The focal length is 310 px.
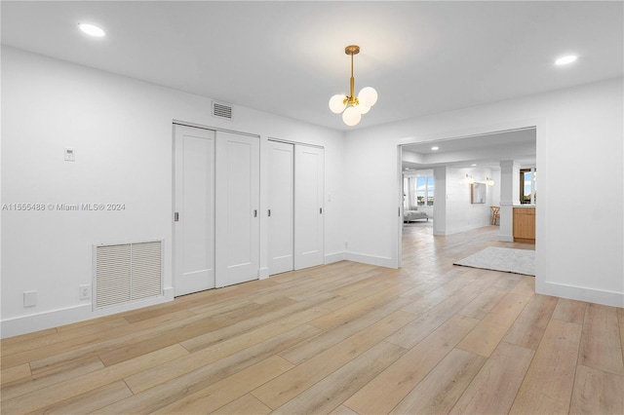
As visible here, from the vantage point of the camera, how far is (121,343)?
258 centimetres

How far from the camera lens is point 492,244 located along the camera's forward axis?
8180 millimetres

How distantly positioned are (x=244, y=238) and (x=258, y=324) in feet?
5.84

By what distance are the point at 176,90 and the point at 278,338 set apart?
3.14 metres

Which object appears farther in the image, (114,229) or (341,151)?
(341,151)

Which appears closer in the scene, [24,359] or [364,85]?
[24,359]

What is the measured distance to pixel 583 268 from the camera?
3617mm

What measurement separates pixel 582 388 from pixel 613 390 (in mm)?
177

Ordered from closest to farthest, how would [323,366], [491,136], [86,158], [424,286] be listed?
[323,366], [86,158], [424,286], [491,136]

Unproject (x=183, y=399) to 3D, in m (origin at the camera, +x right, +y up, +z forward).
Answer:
(-0.77, -1.15, 1.83)

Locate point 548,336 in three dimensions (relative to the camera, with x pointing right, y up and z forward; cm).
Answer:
(207, -113, 268)

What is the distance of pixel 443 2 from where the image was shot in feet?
6.88

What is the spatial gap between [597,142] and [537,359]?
2750 mm

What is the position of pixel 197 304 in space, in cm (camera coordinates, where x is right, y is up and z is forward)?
(-133, -112, 354)

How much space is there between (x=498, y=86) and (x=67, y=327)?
5.29 meters

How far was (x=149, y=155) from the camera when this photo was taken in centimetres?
355

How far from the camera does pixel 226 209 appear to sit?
14.1ft

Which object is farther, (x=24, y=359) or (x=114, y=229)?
(x=114, y=229)

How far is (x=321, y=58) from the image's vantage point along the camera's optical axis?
9.61 ft

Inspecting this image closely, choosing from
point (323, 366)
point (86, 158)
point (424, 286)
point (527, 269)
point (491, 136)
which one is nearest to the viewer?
point (323, 366)

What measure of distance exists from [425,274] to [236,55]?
410 centimetres

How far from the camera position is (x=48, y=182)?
2.91 meters

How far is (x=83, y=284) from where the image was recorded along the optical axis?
3.09 metres
